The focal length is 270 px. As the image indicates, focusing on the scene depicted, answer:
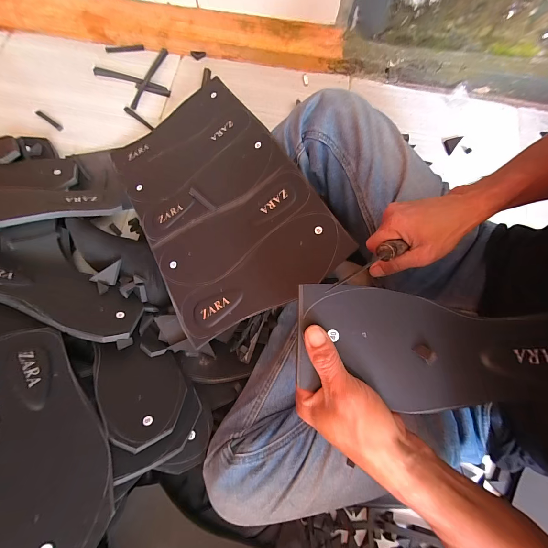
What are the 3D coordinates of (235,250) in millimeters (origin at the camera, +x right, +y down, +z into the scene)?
(-56, -34, 393)

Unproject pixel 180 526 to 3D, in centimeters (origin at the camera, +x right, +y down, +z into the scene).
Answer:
(-12.0, 32.3, 34.3)

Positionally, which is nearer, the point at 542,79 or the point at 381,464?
the point at 381,464

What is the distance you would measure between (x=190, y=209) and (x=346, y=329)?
32.2cm

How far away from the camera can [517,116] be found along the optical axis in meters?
0.617

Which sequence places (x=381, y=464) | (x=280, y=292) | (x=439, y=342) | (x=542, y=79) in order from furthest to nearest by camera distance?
(x=542, y=79) → (x=280, y=292) → (x=439, y=342) → (x=381, y=464)

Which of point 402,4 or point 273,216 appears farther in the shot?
point 402,4

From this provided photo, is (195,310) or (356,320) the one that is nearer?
(356,320)

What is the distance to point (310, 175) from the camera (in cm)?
41.0

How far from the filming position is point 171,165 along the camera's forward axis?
0.475 metres

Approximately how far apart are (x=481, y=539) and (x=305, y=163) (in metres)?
0.424

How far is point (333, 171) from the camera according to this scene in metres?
0.406

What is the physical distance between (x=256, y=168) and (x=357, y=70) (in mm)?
425

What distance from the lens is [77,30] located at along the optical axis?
0.613 meters

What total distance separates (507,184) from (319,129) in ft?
0.758

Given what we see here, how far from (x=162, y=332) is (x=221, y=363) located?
0.334 ft

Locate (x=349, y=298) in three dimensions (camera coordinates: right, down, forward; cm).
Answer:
(6.6, 2.2, 23.5)

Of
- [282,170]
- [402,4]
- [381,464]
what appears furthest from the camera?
[402,4]

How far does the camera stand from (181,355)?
41.7 cm

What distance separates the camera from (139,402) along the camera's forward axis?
337mm

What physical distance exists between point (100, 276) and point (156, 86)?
0.452m

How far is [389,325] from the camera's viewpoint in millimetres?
232

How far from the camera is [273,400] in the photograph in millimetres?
353
